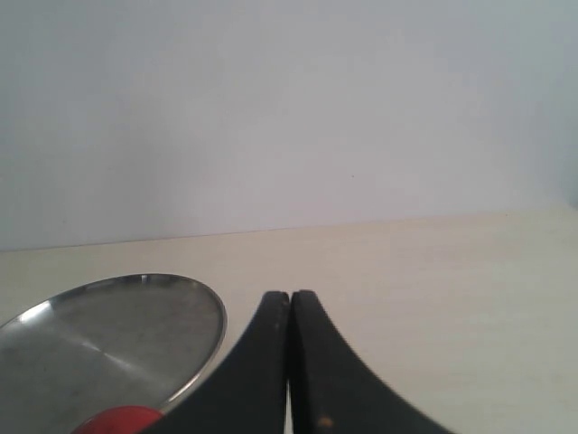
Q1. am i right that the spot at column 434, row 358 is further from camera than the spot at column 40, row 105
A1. No.

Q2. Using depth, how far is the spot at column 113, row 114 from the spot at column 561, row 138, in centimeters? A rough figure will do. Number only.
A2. 63

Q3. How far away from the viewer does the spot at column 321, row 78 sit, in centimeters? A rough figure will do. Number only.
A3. 60

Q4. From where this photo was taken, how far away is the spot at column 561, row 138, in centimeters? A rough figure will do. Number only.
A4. 64

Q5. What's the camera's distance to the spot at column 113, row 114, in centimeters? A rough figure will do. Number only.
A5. 63

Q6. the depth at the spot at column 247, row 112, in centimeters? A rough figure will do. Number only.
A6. 62

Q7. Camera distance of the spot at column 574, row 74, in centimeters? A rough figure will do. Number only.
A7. 60

